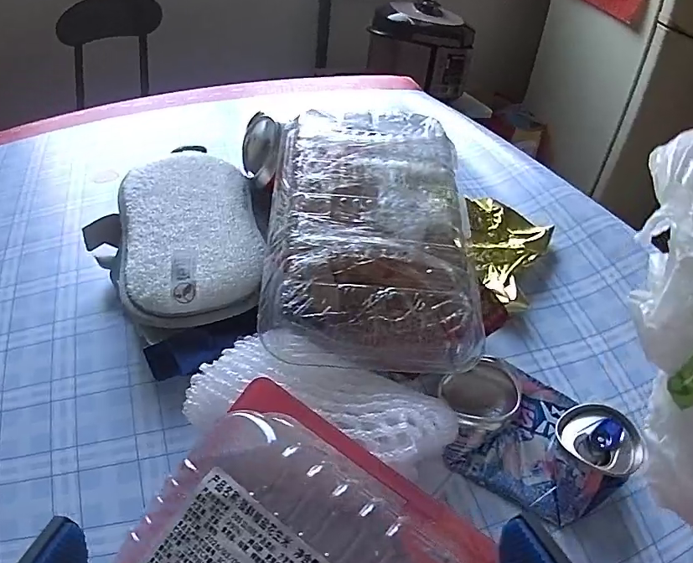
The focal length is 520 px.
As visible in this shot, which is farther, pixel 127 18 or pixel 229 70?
pixel 229 70

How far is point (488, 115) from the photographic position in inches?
55.26

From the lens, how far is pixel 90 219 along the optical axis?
1.286 feet

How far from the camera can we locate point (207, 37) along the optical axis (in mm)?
1278

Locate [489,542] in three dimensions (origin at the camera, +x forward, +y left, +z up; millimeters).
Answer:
(178, -59, -99)

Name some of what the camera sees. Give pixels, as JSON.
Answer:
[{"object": "white foam net", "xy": [362, 404]}, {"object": "large clear clamshell box", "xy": [370, 245]}]

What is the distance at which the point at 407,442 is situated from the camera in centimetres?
20.6

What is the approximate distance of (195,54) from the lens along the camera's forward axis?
1.299 meters

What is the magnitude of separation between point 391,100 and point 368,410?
477mm

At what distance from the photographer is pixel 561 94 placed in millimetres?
1614

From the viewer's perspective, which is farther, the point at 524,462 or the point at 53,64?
the point at 53,64

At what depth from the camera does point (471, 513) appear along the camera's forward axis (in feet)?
0.810

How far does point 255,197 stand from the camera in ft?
1.167

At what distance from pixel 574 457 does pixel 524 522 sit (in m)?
0.169

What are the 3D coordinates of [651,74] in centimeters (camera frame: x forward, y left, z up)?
(126.4, -91.0, 65.8)

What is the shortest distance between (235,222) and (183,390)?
0.110 metres

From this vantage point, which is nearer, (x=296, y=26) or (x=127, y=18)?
(x=127, y=18)

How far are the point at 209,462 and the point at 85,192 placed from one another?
347 millimetres
